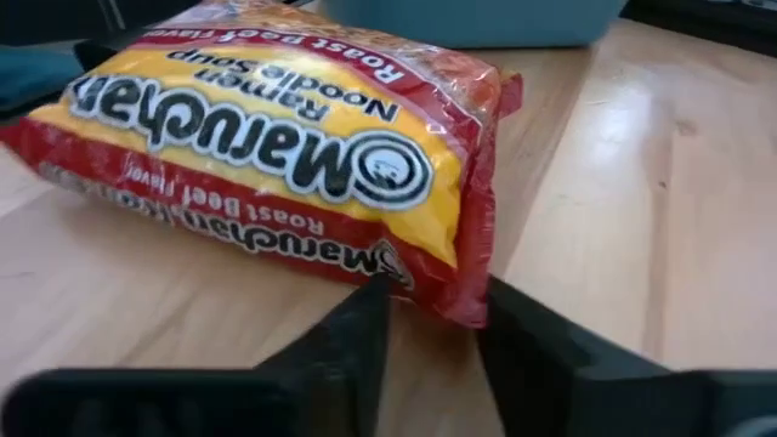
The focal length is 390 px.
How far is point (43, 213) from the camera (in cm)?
11.9
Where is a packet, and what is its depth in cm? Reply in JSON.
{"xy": [287, 131], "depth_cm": 9.6}
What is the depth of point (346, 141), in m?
0.10
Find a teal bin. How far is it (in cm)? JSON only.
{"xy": [449, 23], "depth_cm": 21.0}
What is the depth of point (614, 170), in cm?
16.1
